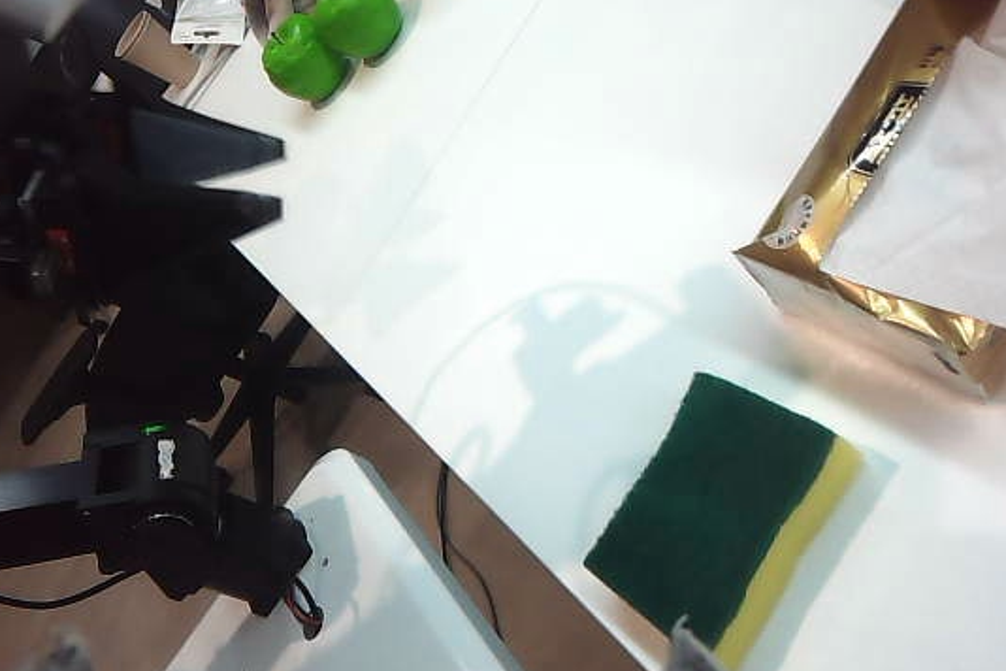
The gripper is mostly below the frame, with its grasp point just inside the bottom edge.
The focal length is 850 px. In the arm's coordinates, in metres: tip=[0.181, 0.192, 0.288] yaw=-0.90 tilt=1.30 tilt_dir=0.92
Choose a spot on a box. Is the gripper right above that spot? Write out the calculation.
Box: at (956, 347)
Where the gripper would land: below the picture
Error right in the picture: about 0.035 m
Error up in the picture: about 0.141 m
Picture right, in the arm's axes = (cos(yaw), sin(yaw)) = (cos(-0.90), sin(-0.90)) = (0.622, -0.783)
Picture up, in the arm's axes = (-sin(yaw), cos(yaw)) = (0.783, 0.622)
Move = error right * picture right + error up * picture up = 0.035 * (0.622, -0.783) + 0.141 * (0.783, 0.622) = (0.132, 0.060) m
Target = tip + move = (0.181, 0.192) + (0.132, 0.060) = (0.313, 0.252) m
Length of the move = sqrt(0.132^2 + 0.060^2) = 0.145 m
Lined up (within 0.02 m)? 0.145 >= 0.02, so no
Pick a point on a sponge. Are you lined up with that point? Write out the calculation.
Sponge: at (705, 541)
Where the gripper would land: below the picture
Error right in the picture: about -0.077 m
Error up in the picture: about 0.111 m
Picture right, in the arm's axes = (cos(yaw), sin(yaw)) = (cos(-0.90), sin(-0.90)) = (0.622, -0.783)
Picture up, in the arm's axes = (-sin(yaw), cos(yaw)) = (0.783, 0.622)
Move = error right * picture right + error up * picture up = -0.077 * (0.622, -0.783) + 0.111 * (0.783, 0.622) = (0.039, 0.129) m
Target = tip + move = (0.181, 0.192) + (0.039, 0.129) = (0.220, 0.321) m
Length of the move = sqrt(0.039^2 + 0.129^2) = 0.135 m
Lined up (within 0.02 m)? 0.135 >= 0.02, so no
